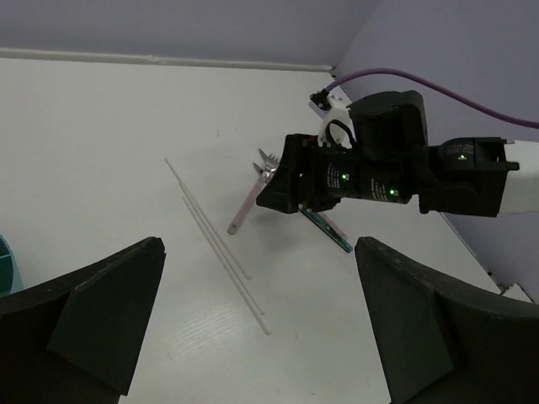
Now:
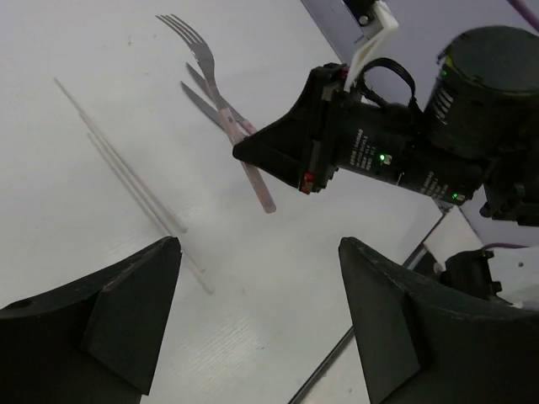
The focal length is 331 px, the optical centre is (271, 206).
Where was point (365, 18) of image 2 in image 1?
moved
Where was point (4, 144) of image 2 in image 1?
[128, 201]
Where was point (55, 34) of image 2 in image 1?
[168, 129]
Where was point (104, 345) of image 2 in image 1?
on the gripper
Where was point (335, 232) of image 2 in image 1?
hidden
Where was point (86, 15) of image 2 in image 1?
[190, 116]
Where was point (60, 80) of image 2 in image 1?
[168, 159]
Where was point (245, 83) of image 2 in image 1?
hidden
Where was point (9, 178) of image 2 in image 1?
[128, 225]
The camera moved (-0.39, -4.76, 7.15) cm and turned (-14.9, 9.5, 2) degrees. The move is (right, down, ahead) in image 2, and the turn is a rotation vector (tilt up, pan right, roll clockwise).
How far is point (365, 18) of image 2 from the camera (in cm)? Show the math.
Match in image 1: it moved, so can't triangulate
Estimated depth ≈ 22.2 cm
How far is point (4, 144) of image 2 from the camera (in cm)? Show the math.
Match in image 1: (128, 201)
Lens distortion: small
With the camera's turn undone = (128, 201) rotated by (14.9, -9.5, -2) degrees = (48, 114)
Shift in x = 48 − 4 = 44 px
Pixels from centre = 48 − 271 = -223 px
Depth = (focal length × move right − pixels from centre × move ahead) ÷ shift = (331 × (-0.39) − (-223) × 7.15) ÷ 44 = (-129.09 − (-1594.45)) ÷ 44 = 1465.36 ÷ 44 = 33.3 cm
